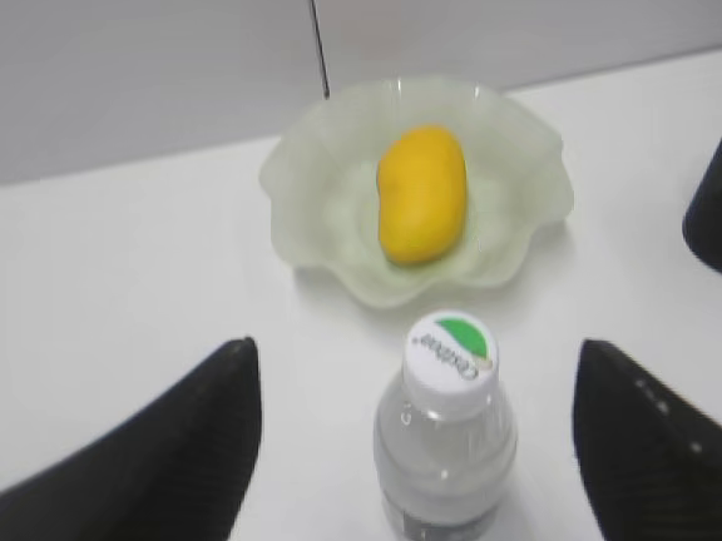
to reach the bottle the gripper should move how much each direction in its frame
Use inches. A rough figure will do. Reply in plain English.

That's 0 inches to the right, 3 inches down and 3 inches forward.

